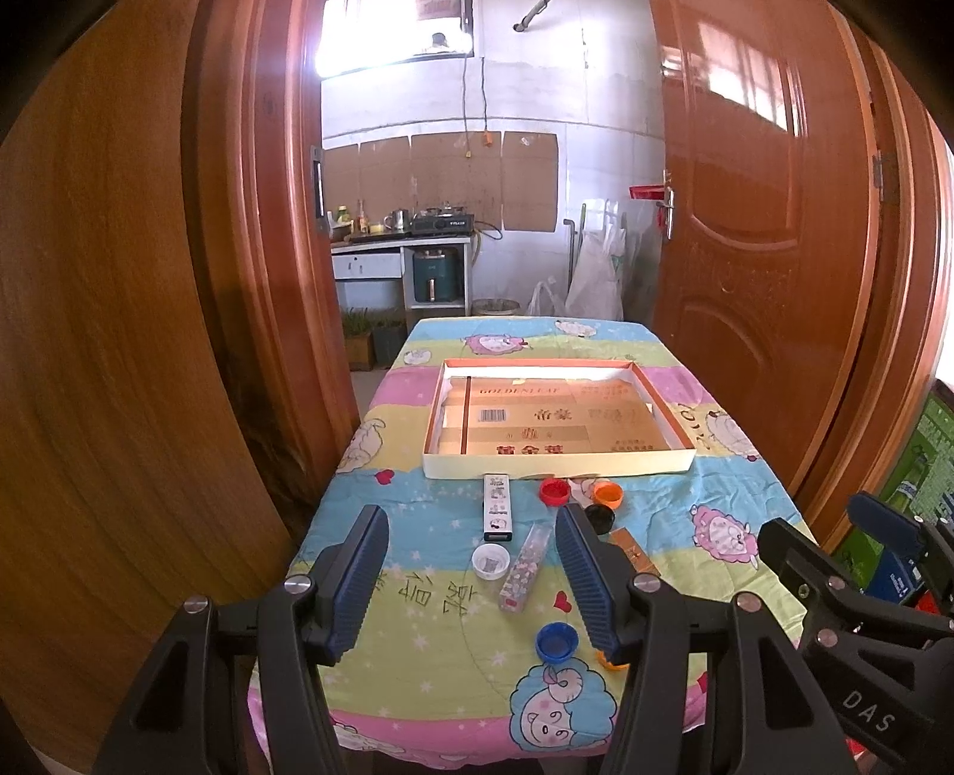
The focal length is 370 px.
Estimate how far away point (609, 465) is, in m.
0.362
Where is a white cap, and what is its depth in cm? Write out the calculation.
Pixel: (492, 561)
Endpoints: (471, 561), (510, 561)
Size in pixels = 510 - 471 = 39 px
True size ≈ 3.2 cm
Depth = focal length × true size / size in pixels = 370 × 3.2 / 39 = 30.4 cm
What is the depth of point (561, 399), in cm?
50.0
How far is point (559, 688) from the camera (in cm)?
19.4
